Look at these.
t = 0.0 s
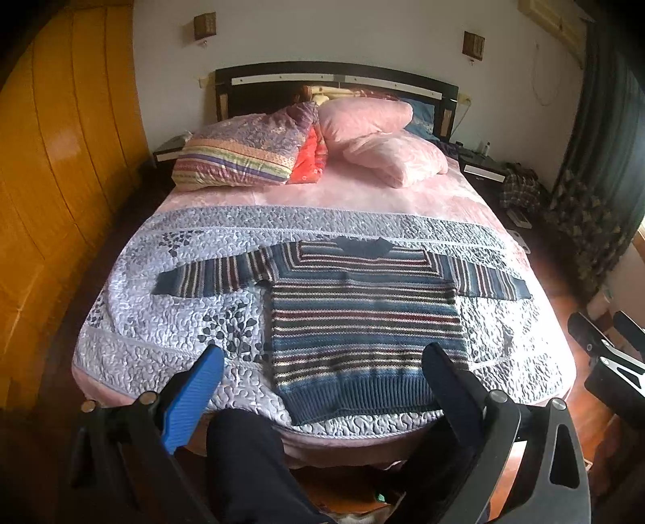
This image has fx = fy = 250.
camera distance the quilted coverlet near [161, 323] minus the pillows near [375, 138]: -60.0 cm
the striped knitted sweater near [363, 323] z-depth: 60.6 cm
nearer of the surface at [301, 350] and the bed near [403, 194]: the surface at [301, 350]
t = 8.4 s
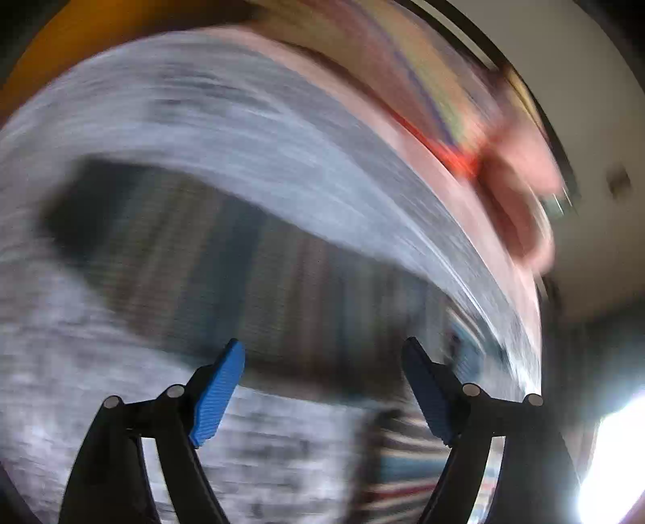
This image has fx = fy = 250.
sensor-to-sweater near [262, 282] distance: 21.3 cm
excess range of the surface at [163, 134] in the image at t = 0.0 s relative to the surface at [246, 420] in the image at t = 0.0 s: 127.5 cm
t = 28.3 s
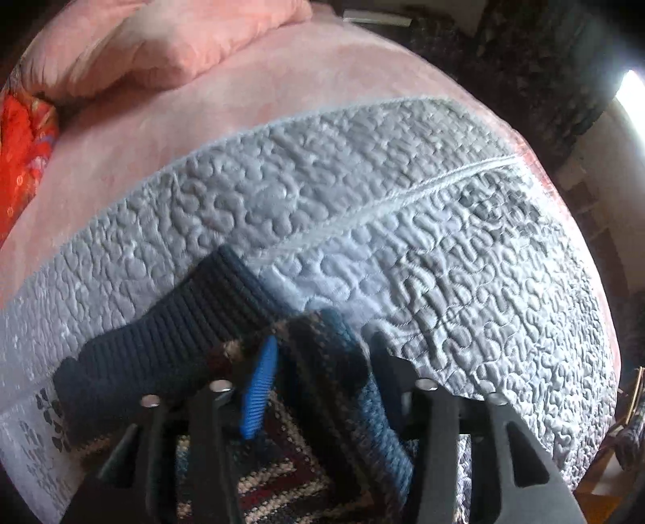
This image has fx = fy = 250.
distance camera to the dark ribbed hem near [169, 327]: 16.4 cm
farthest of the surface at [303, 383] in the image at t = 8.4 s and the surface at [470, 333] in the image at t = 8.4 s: the surface at [470, 333] in the image at t = 8.4 s
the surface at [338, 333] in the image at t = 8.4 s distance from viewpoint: 24.1 cm
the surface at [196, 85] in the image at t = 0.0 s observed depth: 144.8 cm
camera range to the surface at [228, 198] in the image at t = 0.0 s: 100.7 cm
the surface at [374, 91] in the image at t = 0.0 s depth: 152.7 cm
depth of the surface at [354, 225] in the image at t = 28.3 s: 21.5 cm
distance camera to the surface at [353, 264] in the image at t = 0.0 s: 75.1 cm
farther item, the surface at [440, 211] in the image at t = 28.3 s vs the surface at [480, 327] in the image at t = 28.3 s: the surface at [440, 211] in the image at t = 28.3 s
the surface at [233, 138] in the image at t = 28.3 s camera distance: 24.0 cm
